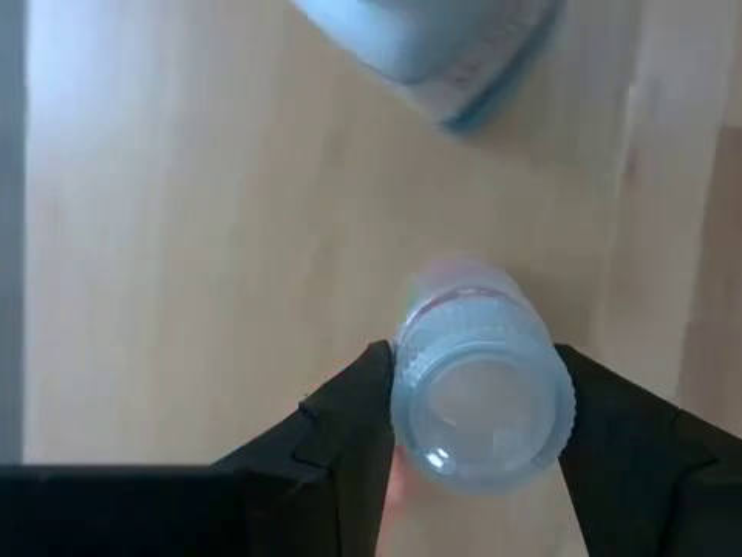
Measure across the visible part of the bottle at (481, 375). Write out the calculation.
Physical size ≈ 2.9 cm
Endpoints: (394, 375), (568, 375)
Size in pixels = 568 - 394 = 174 px
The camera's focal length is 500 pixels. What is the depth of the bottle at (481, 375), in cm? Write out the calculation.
Depth = focal length × physical size / size in pixels = 500 × 2.9 / 174 = 8.3 cm
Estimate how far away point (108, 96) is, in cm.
16.9
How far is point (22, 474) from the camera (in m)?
0.034
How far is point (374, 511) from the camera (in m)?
0.081
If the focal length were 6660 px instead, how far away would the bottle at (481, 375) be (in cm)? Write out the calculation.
Depth = focal length × physical size / size in pixels = 6660 × 2.9 / 174 = 111.0 cm
